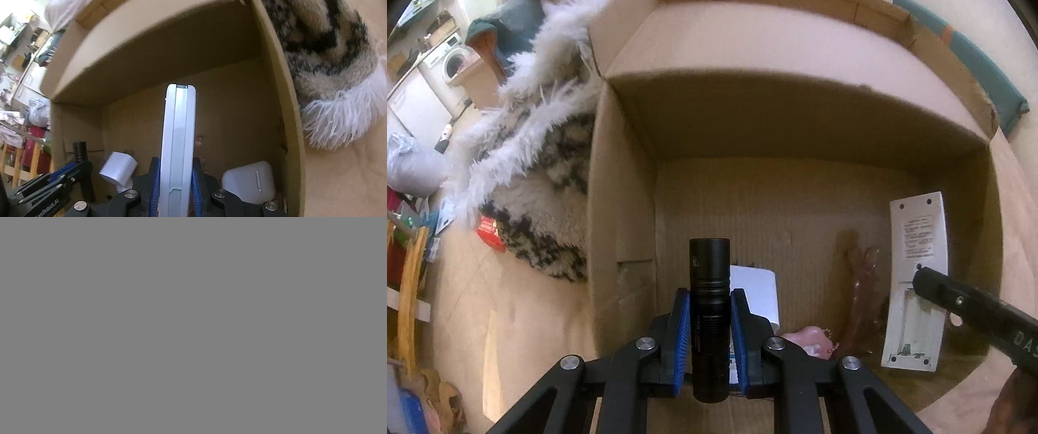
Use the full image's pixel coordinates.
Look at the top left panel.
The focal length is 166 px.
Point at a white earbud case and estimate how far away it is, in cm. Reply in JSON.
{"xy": [250, 184], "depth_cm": 13.8}
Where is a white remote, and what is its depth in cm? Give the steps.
Location: (179, 149)
Endpoints: (160, 165), (192, 167)
Size in pixels = √((192 − 160)² + (167 − 165)²) = 32 px
Physical size ≈ 1.9 cm
Depth = focal length × physical size ÷ size in pixels = 166 × 1.9 ÷ 32 = 9.9 cm
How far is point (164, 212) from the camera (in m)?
0.094
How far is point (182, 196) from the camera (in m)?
0.096
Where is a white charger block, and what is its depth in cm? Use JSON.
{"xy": [118, 168], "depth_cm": 20.4}
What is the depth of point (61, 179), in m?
0.133
